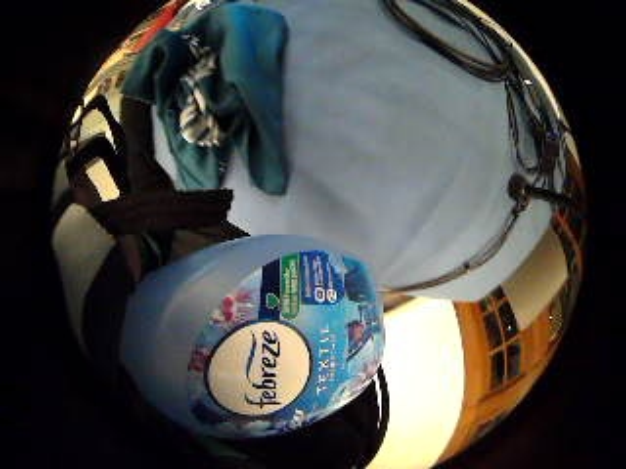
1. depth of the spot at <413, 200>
13.3 cm
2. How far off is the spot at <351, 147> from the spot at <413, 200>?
8.2 cm
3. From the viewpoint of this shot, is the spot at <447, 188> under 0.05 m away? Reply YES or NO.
NO
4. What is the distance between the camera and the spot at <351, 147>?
12.4 cm
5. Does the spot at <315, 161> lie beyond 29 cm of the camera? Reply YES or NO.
NO
